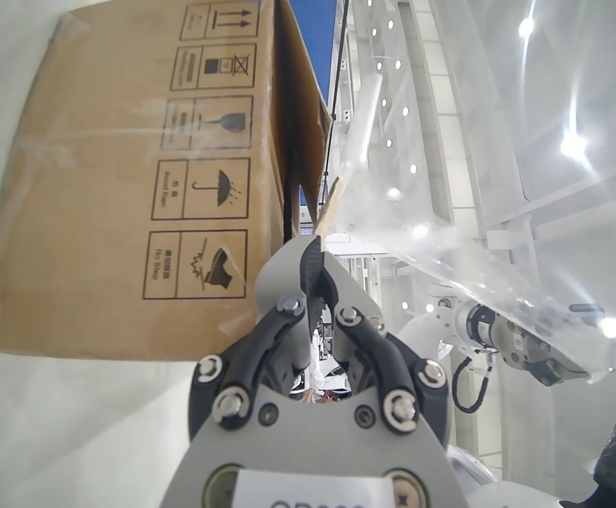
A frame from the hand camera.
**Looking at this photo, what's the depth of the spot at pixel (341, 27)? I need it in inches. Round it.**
73 inches.

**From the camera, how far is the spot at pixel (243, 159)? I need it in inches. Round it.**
5 inches.

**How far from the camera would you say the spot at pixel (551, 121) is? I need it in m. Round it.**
3.12 meters.

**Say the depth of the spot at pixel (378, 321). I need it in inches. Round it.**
3 inches.

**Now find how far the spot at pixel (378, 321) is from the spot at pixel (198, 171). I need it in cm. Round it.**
11 centimeters.

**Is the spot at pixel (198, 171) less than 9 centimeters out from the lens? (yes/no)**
No.

